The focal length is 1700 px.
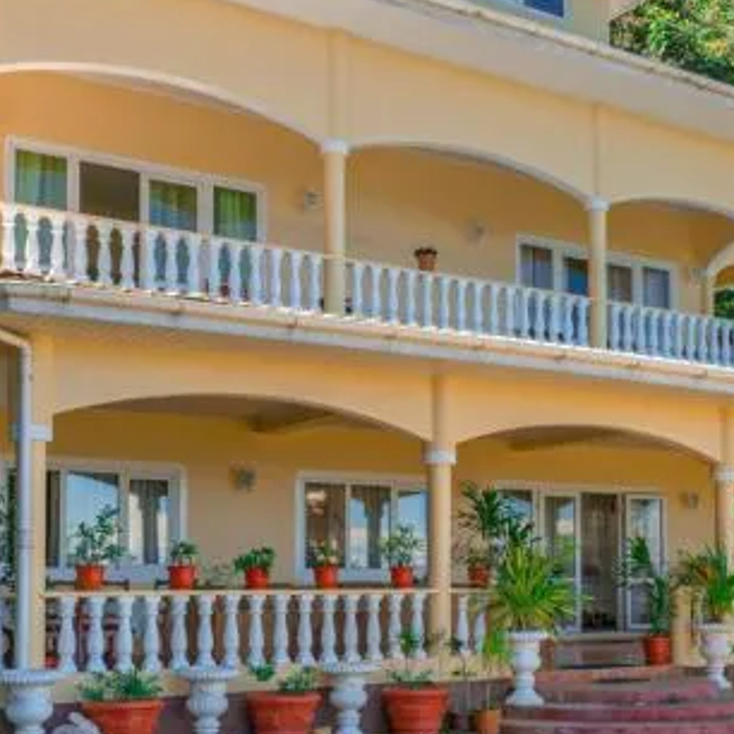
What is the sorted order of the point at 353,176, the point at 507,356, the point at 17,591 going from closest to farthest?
the point at 17,591 → the point at 507,356 → the point at 353,176

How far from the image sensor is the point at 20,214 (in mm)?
14196

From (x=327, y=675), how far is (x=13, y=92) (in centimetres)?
626

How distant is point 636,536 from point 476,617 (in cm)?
614

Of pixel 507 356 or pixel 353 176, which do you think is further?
pixel 353 176

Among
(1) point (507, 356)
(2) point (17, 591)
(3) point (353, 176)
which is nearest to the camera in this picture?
(2) point (17, 591)

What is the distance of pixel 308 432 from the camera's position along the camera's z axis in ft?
60.7

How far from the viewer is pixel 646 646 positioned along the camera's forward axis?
18.4 meters

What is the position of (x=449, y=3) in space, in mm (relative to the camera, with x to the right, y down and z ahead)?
(802, -3538, 16383)

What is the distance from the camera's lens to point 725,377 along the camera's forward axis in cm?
1773

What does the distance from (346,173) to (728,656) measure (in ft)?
22.0

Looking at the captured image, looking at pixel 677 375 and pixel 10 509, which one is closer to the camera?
pixel 10 509

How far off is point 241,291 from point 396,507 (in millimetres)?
4550

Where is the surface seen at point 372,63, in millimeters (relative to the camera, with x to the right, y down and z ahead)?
(58, -3061, 17045)

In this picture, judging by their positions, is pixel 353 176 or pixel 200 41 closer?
pixel 200 41

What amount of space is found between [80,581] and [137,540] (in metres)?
3.01

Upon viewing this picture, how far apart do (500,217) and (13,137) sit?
6.75 meters

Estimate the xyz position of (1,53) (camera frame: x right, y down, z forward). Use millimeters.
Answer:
(-3067, -2627, 14299)

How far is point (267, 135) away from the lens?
60.1 feet

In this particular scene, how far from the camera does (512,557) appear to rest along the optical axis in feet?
53.5

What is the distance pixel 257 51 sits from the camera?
16083 mm

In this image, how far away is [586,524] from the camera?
2155 centimetres

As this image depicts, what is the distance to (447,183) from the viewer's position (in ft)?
66.9
